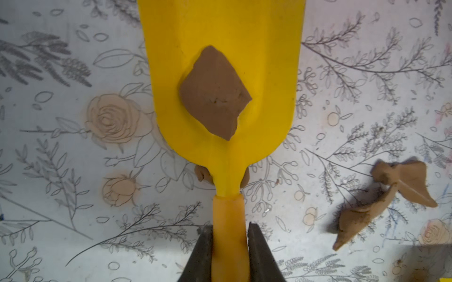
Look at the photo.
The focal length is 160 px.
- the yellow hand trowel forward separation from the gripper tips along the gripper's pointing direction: 3.5 cm
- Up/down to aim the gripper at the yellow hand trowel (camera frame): Up
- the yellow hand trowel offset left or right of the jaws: Right by 1.3 cm
